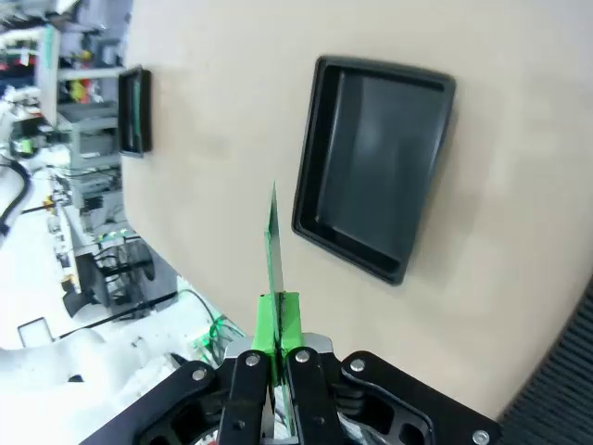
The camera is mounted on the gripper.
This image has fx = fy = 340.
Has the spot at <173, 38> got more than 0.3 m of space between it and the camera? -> Yes
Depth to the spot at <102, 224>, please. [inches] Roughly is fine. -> Its depth is about 105 in.
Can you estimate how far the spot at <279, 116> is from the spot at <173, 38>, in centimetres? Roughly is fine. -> Best guess: 31 cm.
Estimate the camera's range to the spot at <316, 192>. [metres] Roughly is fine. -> 0.36 m, roughly.
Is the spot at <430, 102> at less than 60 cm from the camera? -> Yes
